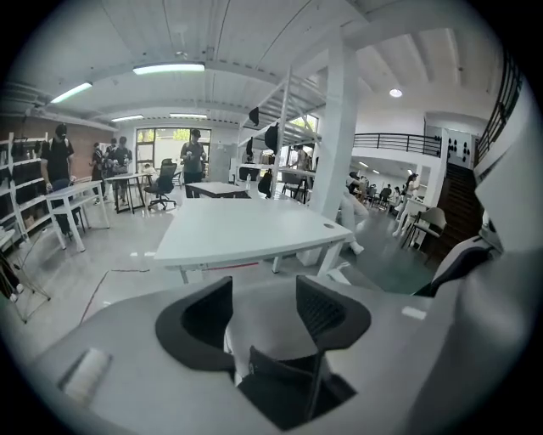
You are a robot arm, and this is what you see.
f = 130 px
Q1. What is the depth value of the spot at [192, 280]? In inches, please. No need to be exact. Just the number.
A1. 37

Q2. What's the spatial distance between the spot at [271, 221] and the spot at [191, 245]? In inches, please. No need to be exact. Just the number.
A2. 14

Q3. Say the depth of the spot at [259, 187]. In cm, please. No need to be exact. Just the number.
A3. 118

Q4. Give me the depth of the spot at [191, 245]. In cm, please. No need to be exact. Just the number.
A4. 34

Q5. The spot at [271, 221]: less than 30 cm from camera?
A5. no

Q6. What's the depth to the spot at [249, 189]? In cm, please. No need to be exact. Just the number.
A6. 204

